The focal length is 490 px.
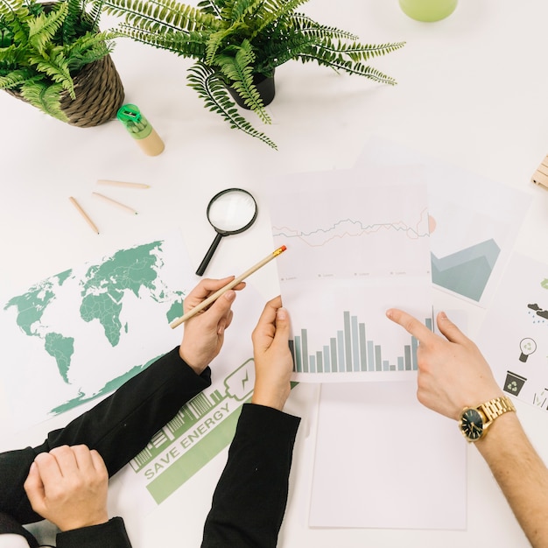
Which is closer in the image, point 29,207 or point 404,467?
point 404,467

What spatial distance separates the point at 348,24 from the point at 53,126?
791 millimetres

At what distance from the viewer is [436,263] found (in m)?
1.02

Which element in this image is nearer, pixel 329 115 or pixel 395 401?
pixel 395 401

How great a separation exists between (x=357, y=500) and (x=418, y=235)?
0.52 meters

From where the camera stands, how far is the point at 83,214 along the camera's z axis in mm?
1163

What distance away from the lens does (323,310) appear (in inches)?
38.3

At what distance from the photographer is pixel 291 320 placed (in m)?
0.98

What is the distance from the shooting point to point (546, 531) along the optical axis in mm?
765

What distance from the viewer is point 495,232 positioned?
1022 millimetres

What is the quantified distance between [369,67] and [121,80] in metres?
0.62

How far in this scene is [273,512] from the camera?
2.93 feet

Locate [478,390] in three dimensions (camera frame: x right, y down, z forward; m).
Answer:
(0.36, 0.20, 0.85)

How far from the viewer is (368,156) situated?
43.8 inches

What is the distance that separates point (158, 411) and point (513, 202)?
2.82 feet

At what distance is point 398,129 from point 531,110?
11.5 inches

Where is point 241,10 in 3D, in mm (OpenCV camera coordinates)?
(-62, -496, 918)

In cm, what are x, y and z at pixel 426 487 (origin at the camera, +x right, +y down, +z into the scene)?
(29, 40, 91)

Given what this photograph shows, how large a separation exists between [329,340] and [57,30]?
2.75ft

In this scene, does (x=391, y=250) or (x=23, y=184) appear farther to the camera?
(x=23, y=184)

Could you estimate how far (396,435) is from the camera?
946 millimetres
